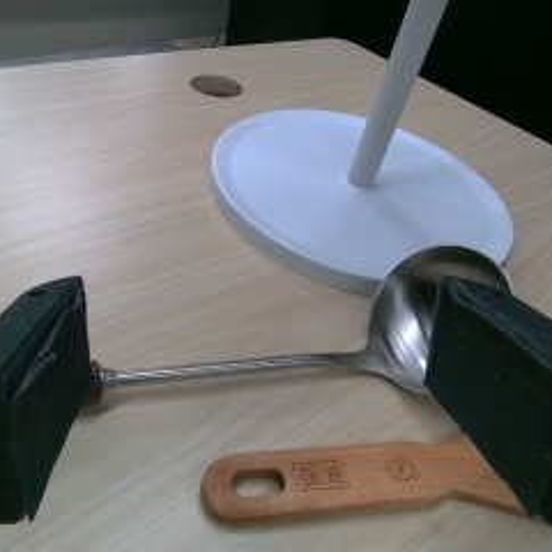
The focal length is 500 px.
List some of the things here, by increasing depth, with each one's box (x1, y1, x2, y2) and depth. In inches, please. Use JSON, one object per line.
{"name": "shiny metal utensil", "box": [99, 246, 511, 393], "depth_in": 9.2}
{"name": "white round stand", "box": [212, 110, 513, 294], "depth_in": 13.0}

